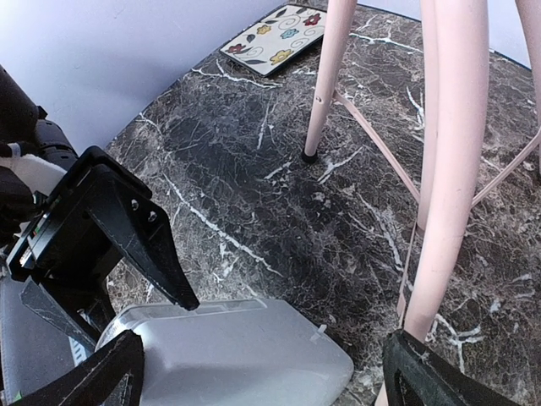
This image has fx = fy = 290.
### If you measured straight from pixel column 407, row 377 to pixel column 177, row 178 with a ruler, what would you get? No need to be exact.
~0.43 metres

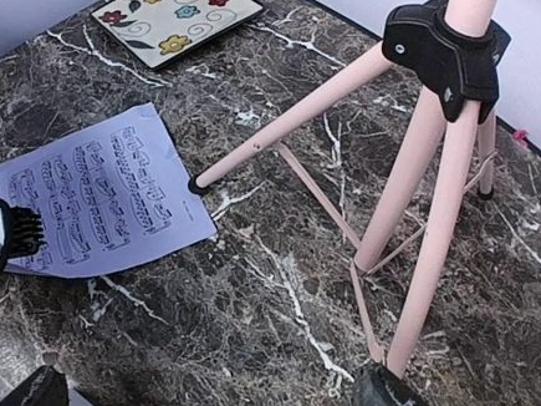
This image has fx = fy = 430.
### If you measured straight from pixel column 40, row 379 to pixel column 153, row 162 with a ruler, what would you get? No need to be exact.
~0.41 metres

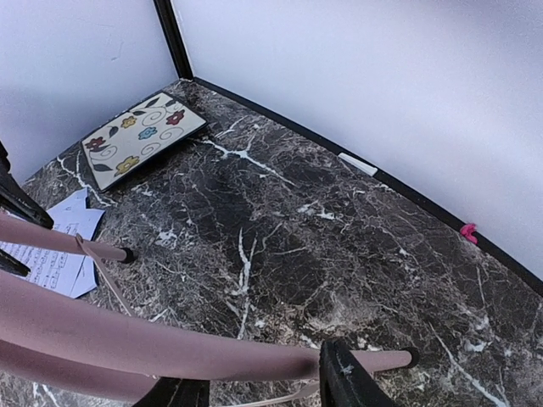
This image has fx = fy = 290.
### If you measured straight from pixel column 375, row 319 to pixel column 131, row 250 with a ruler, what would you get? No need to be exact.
~0.29 metres

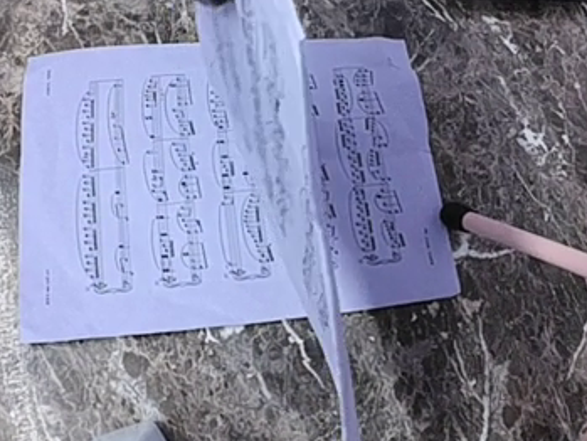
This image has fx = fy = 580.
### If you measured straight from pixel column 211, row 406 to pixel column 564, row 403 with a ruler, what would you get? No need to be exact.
~0.26 metres

